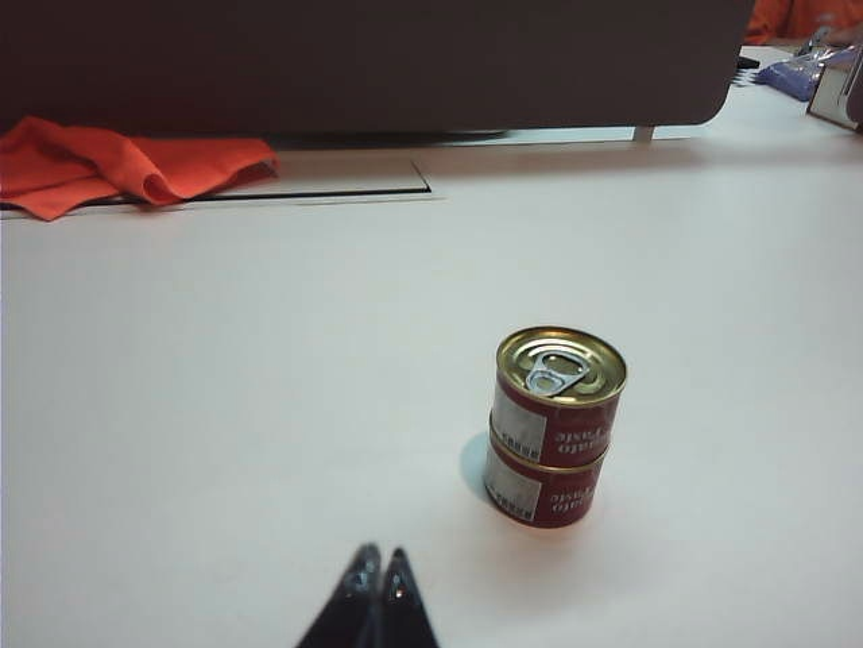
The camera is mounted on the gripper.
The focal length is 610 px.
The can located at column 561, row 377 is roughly 1.9 inches across.
